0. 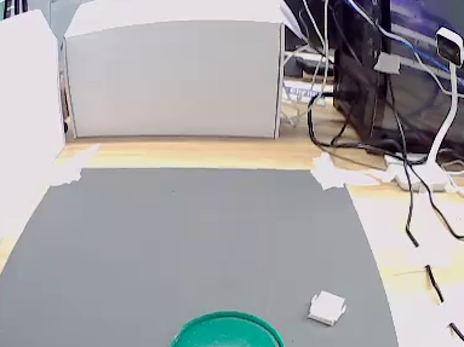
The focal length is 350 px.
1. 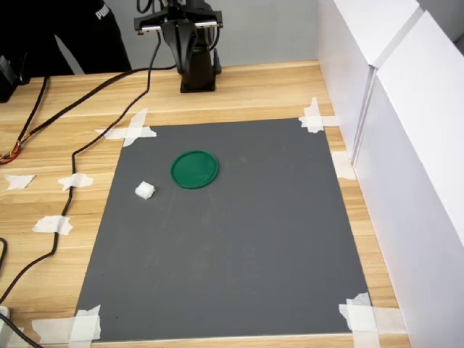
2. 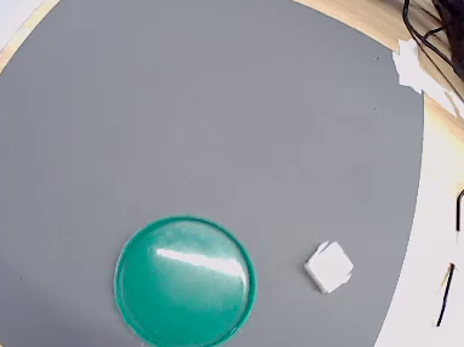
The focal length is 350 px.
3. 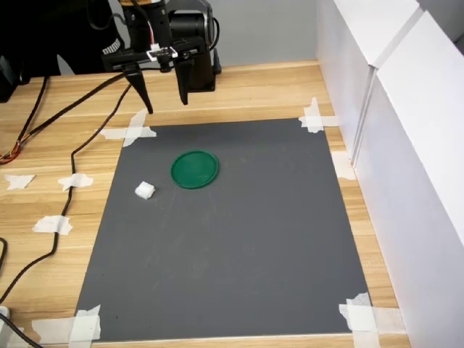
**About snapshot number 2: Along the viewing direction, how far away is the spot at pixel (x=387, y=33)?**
~29.5 centimetres

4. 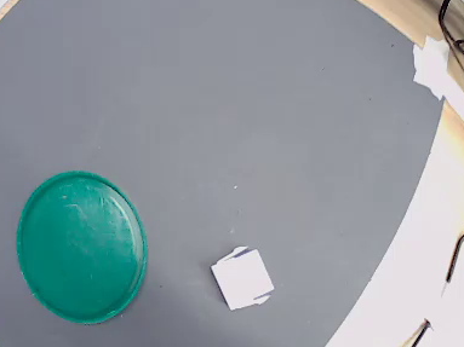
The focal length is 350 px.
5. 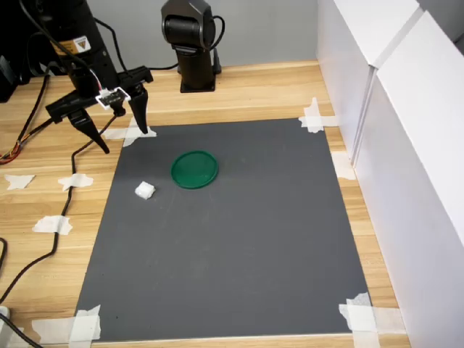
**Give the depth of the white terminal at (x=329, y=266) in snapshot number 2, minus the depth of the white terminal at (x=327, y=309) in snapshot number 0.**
-4.6 centimetres

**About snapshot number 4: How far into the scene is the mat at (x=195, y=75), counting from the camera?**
~19.6 centimetres

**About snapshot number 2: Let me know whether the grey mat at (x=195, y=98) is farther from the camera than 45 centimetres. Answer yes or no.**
no

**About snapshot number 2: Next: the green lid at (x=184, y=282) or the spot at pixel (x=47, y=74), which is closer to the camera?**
the green lid at (x=184, y=282)

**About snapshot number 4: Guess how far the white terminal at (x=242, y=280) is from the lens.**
~16.2 centimetres

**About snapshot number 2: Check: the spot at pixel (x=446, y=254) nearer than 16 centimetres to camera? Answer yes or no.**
no

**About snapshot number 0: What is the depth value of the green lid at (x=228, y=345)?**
~22.9 centimetres

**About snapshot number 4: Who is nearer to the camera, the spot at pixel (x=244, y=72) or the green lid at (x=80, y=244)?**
the green lid at (x=80, y=244)

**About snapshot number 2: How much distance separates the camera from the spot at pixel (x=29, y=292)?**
~18.5 centimetres

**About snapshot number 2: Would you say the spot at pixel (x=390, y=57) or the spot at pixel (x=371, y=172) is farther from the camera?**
the spot at pixel (x=390, y=57)

